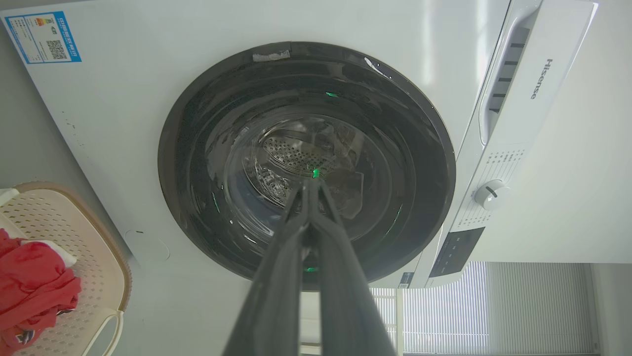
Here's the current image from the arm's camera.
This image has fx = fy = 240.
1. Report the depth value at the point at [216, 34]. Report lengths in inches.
Roughly 12.9 inches from the viewpoint.
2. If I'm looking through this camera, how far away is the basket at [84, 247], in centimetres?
The camera is 40.5 centimetres from the basket at [84, 247].
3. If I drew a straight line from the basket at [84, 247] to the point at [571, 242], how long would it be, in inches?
It's about 41.5 inches.
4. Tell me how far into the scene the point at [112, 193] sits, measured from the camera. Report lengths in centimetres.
Estimated at 50.7 centimetres.
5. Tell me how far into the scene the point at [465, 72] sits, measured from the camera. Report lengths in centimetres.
Looks like 33.7 centimetres.
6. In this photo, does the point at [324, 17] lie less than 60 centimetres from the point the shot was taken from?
Yes.
